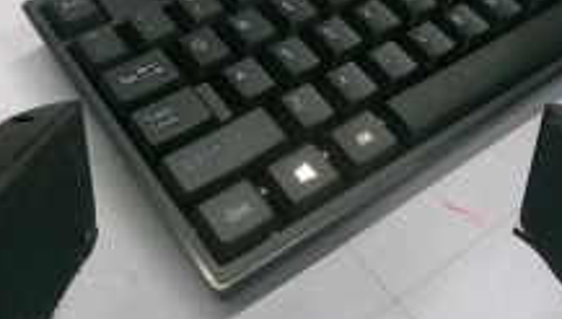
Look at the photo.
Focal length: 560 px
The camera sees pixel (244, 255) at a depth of 15.4 centimetres.
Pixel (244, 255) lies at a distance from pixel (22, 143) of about 8.1 centimetres.
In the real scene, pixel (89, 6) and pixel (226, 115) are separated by 6.5 centimetres, point to point.
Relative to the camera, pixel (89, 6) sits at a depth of 19.5 centimetres.
